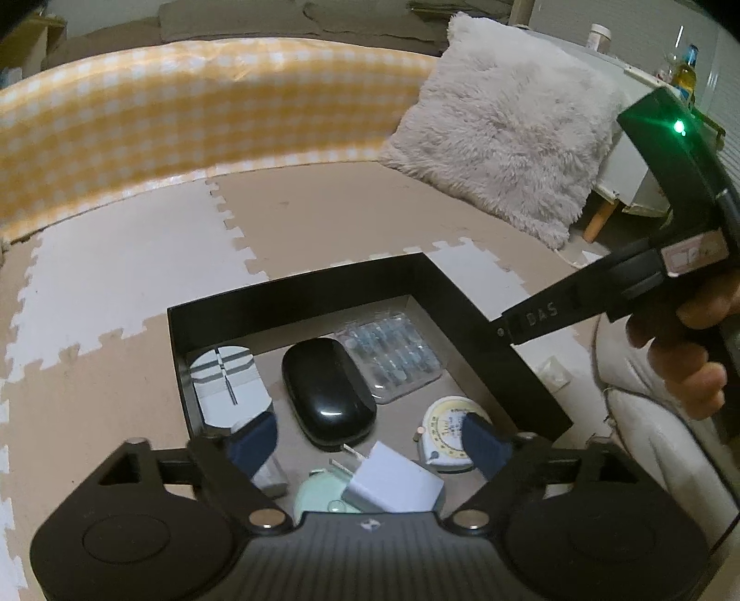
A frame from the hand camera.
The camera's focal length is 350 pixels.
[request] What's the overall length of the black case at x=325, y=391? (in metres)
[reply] roughly 0.08 m
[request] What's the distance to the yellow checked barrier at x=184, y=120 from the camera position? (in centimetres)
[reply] roughly 36 cm
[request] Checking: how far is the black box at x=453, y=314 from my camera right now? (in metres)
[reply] roughly 0.26 m
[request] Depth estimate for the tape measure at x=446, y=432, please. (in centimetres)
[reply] roughly 22 cm
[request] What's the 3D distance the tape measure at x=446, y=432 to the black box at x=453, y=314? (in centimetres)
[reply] roughly 9 cm
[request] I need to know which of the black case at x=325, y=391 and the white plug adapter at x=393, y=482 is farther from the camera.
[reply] the black case
